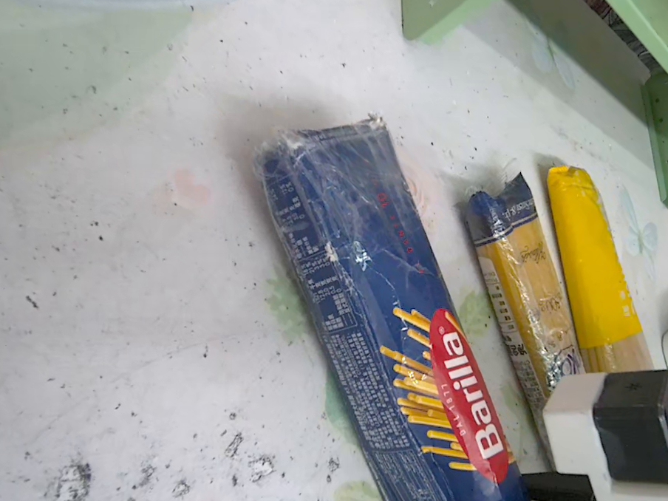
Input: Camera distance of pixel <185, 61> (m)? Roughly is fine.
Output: 0.24 meters
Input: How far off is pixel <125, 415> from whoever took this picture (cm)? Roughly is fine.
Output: 20 centimeters
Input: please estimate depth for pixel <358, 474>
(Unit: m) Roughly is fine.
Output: 0.25 meters
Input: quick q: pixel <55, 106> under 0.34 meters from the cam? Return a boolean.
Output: True
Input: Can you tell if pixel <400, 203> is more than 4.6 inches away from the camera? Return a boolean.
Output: True
